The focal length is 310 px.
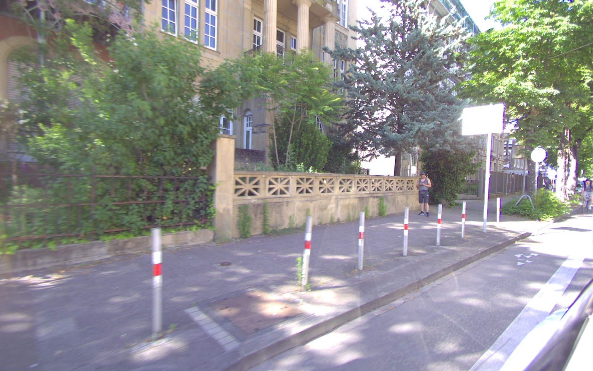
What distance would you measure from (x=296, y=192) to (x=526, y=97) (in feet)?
37.8

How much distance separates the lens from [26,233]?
434cm

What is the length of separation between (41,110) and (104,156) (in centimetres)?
345

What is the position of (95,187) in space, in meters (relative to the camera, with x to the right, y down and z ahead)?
(-3.02, 0.09, 4.71)

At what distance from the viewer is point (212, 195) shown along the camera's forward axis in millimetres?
6061

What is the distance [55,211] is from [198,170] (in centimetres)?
243

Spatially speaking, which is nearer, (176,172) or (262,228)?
(176,172)

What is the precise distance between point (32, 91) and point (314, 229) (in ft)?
22.8

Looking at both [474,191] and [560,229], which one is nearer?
[560,229]

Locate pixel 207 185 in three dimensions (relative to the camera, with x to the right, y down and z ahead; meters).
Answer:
(-1.65, 0.07, 5.96)

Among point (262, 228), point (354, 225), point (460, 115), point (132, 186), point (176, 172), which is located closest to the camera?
point (132, 186)

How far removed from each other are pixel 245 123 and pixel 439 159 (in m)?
9.63

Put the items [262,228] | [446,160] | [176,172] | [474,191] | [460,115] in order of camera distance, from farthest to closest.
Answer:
[474,191] → [446,160] → [460,115] → [262,228] → [176,172]

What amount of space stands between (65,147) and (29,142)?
45.0 inches

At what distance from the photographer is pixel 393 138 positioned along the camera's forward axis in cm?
1125

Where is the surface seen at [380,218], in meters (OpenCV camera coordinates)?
(2.83, 1.15, 9.95)

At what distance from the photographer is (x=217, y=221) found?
5975mm

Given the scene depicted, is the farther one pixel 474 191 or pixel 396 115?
pixel 474 191

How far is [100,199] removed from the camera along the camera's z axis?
4821mm

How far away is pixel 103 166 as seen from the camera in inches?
211

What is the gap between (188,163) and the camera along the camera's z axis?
592 centimetres

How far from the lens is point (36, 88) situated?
6.63 m

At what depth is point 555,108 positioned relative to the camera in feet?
46.9
